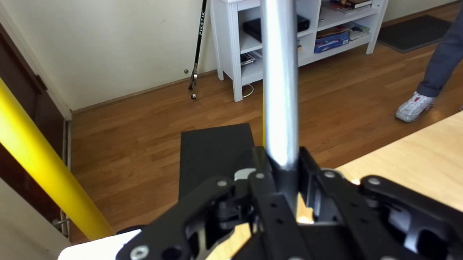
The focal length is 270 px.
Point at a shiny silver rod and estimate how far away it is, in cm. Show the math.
Position in the image: (275, 87)
Endpoints: (264, 85), (297, 84)
Size in pixels = √((297 - 264)² + (85 - 84)²) = 33 px
Real size ≈ 1.9 cm
Distance from the camera = focal length × real size / size in pixels = 270 × 1.9 / 33 = 15.5 cm
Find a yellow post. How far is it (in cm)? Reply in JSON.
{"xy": [23, 140], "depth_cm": 50.2}
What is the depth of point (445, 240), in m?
0.094
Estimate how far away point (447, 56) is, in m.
1.303
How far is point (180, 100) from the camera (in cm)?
179.8
